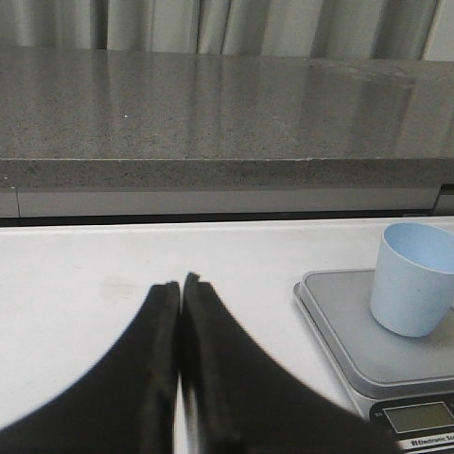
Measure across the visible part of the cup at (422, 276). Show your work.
Physical size ≈ 9.8 cm
Endpoints: (408, 335), (435, 227)
Size in pixels = √((435 − 408)² + (335 − 227)²) = 111 px
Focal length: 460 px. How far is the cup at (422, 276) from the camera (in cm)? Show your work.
Depth = focal length × physical size / size in pixels = 460 × 9.8 / 111 = 40.6 cm
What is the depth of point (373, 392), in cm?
37.1
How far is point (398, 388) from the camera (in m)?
0.37
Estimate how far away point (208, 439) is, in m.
0.07
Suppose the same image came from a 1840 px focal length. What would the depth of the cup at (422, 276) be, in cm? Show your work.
Depth = focal length × physical size / size in pixels = 1840 × 9.8 / 111 = 162.5 cm
